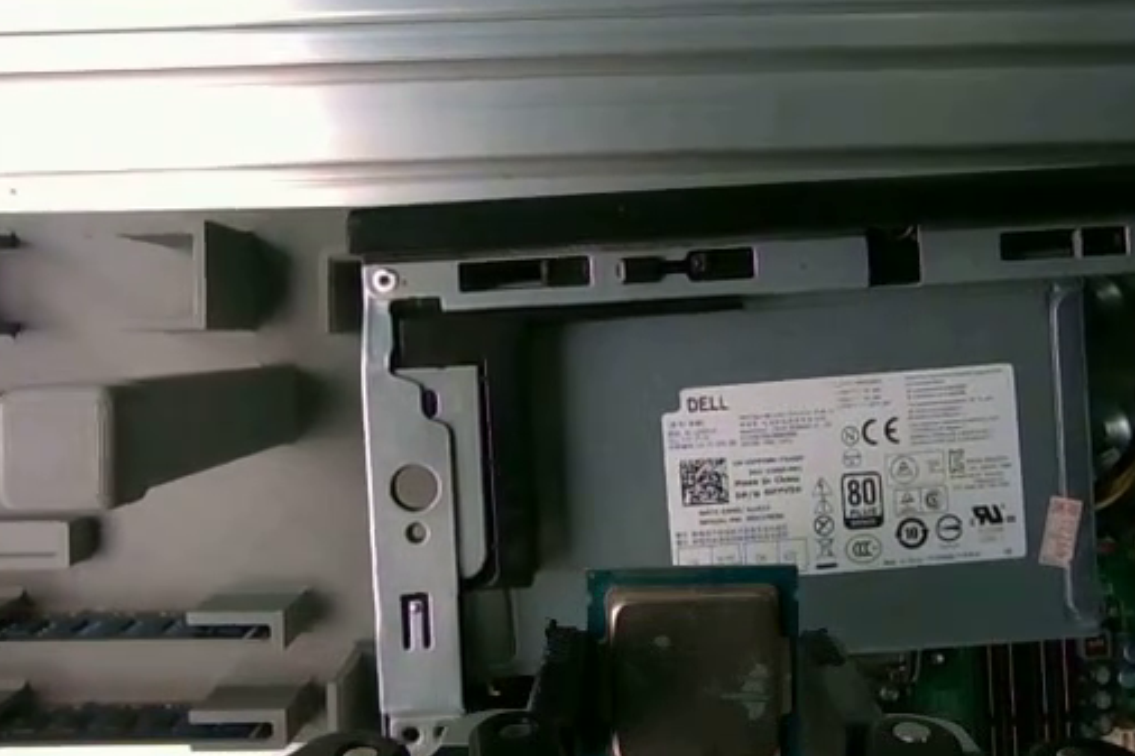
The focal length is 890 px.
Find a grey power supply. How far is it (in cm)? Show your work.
Position in the image: (810, 427)
Edge pixels: (562, 490), (1088, 458)
Span in pixels = sqrt((1088 - 562)^2 + (490 - 458)^2) = 527 px
True span ≈ 11.5 cm
Depth = focal length * true span / span in pixels = 890 * 11.5 / 527 = 19.4 cm
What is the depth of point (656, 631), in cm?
15.3
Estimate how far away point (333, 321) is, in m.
0.306
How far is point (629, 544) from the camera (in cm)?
19.1
